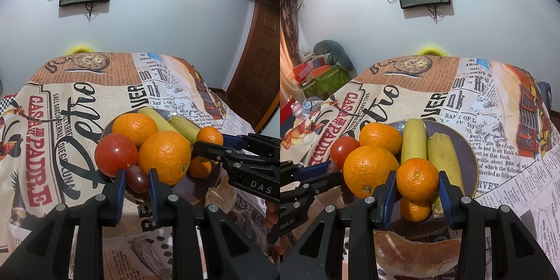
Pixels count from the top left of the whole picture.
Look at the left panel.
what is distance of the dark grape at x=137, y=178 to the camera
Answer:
0.114 meters
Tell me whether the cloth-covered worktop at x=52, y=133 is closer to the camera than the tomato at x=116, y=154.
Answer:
nope
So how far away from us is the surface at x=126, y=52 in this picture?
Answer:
1.015 meters
